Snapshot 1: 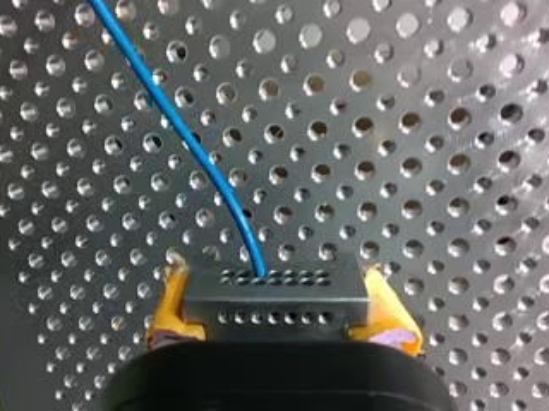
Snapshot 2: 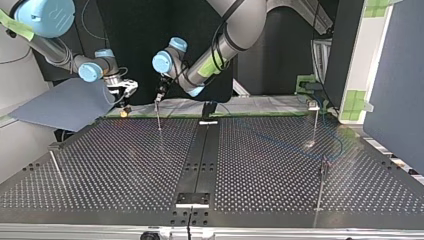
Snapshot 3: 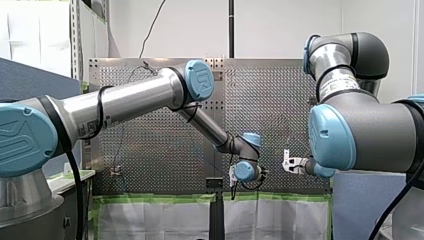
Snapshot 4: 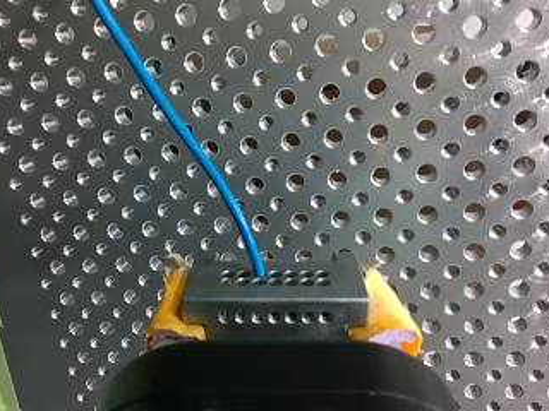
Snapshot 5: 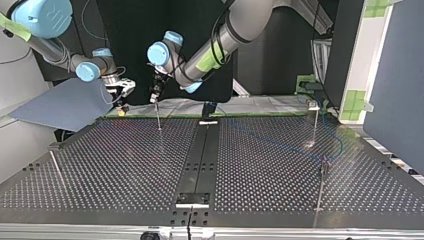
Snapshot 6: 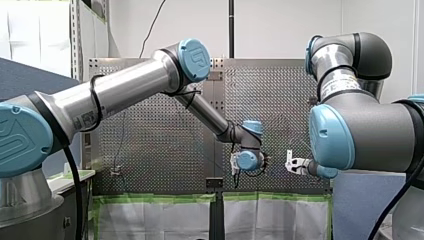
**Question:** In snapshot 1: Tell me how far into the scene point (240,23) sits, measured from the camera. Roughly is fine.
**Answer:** The distance between the lens and point (240,23) is 224 millimeters.

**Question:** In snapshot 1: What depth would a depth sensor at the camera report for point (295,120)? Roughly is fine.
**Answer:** The range from the camera to point (295,120) is 234 millimeters.

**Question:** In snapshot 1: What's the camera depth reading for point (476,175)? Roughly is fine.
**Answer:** Point (476,175) has a depth from the camera of 230 millimeters.

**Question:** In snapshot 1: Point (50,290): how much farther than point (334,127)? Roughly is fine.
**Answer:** Seen from the camera, point (50,290) lies further off than point (334,127) by about 55 millimeters.

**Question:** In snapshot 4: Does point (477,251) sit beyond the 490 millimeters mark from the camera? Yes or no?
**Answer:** no

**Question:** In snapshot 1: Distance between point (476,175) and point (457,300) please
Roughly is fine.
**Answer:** From point (476,175) to point (457,300) it is 63 millimeters.

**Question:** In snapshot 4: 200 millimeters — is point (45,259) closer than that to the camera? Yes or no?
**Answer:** no

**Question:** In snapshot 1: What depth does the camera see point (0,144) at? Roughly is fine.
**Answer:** The distance from the camera to point (0,144) comes out to 262 millimeters.

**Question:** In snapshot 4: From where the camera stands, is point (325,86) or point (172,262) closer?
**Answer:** Of point (172,262) and point (325,86), the one nearer the lens is point (325,86).

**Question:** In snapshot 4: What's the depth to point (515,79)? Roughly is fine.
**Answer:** The camera sees point (515,79) at a depth of 217 millimeters.

